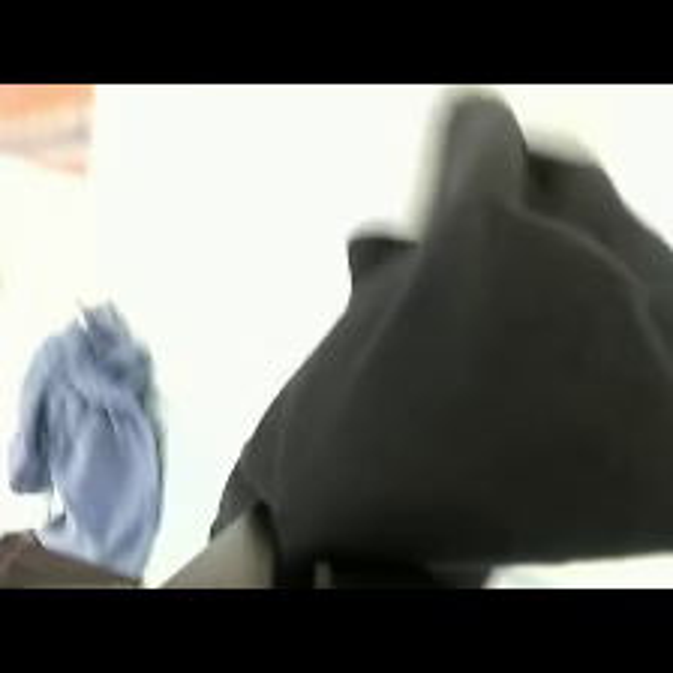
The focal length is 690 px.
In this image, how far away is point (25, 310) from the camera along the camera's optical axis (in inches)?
36.93

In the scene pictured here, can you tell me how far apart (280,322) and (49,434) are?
1.092ft

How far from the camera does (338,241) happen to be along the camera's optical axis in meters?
0.487

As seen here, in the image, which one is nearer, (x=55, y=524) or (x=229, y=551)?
(x=229, y=551)

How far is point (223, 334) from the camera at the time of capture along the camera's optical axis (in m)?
0.594

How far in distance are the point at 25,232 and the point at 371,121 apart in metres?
0.642

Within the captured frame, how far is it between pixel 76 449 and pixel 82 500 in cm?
5.1

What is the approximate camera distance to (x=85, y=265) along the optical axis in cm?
80.3

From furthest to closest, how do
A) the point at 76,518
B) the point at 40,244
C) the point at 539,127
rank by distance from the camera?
1. the point at 40,244
2. the point at 76,518
3. the point at 539,127

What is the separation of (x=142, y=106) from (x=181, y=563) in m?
0.458

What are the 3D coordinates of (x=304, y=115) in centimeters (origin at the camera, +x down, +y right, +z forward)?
(-19.2, 0.9, 51.1)

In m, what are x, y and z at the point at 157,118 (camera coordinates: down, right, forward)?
(-0.254, -0.134, 0.685)

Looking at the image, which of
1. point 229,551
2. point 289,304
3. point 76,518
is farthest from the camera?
point 76,518

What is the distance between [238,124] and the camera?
1.899 ft

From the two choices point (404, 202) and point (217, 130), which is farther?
point (217, 130)

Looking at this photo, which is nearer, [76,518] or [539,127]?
[539,127]

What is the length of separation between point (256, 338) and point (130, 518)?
23.6 centimetres

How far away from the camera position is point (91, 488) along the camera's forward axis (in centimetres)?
68.7

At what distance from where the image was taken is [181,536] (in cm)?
63.4

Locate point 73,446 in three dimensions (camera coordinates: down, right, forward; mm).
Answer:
(73, -222, 700)

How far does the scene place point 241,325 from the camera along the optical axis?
1.887 feet

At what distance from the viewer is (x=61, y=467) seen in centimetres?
70.9

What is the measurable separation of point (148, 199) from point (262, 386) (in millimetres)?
262
